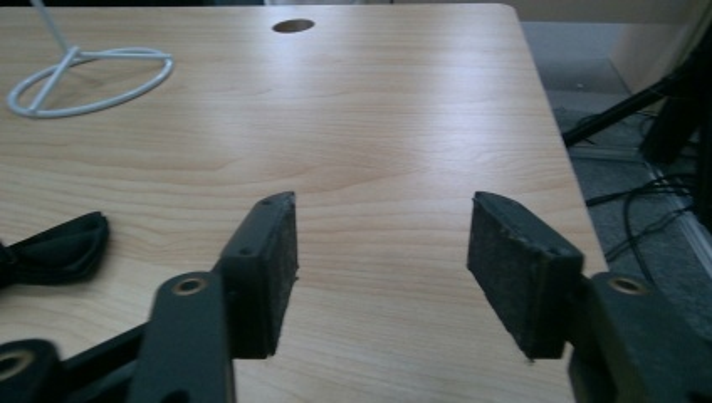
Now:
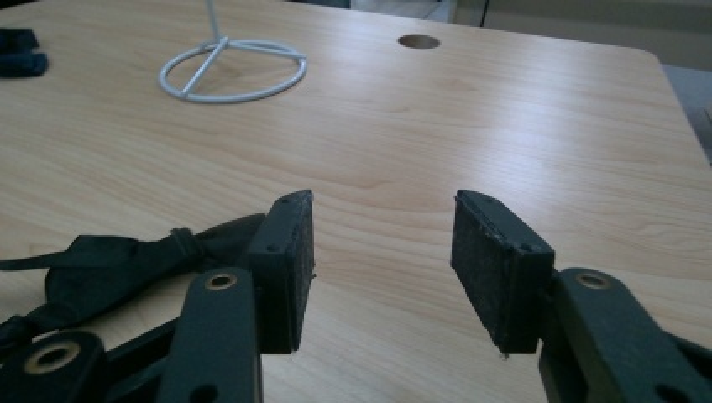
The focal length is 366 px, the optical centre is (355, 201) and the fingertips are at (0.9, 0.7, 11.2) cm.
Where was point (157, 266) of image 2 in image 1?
out of view
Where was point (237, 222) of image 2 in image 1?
[65, 224]
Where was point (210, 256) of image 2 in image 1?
[29, 261]
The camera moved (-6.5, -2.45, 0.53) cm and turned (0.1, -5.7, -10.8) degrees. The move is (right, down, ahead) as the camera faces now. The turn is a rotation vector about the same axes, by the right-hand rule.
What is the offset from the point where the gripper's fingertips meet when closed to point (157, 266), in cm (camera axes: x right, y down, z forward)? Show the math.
Match in image 1: out of view, so can't triangulate
Depth ≈ 16.3 cm
Right of the camera = (x - centre x) * depth / focal length = (157 - 355) * 16.3 / 366 = -8.8 cm
Down from the camera = (y - centre y) * depth / focal length = (266 - 201) * 16.3 / 366 = 2.9 cm
Offset = (right, down, depth) - fingertips = (-8.8, 2.9, 16.3) - (0.9, 0.7, 11.2) = (-9.7, 2.2, 5.1) cm
Is that point where the fingertips would close? no
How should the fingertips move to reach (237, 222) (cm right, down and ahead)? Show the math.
Match in image 1: (65, 224)
Lens distortion: small
Corrected for the turn = (65, 224) rotated by (-0.1, 5.7, 10.8) degrees = (121, 175)
Parallax in x = 121 - 237 = -116 px
Pixels from centre = 121 - 355 = -234 px
Depth = (focal length * move right - pixels from centre * move ahead) / parallax = (366 * (-6.5) - (-234) * 0.53) / (-116) = (-2379 - (-124.02)) / (-116) = -2254.98 / (-116) = 19.4 cm
Right of the camera = (x - centre x) * depth / focal length = (237 - 355) * 19.4 / 366 = -6.3 cm
Down from the camera = (y - centre y) * depth / focal length = (222 - 201) * 19.4 / 366 = 1.1 cm
Offset = (right, down, depth) - fingertips = (-6.3, 1.1, 19.4) - (0.9, 0.7, 11.2) = (-7.2, 0.4, 8.2) cm
Is that point where the fingertips would close? no
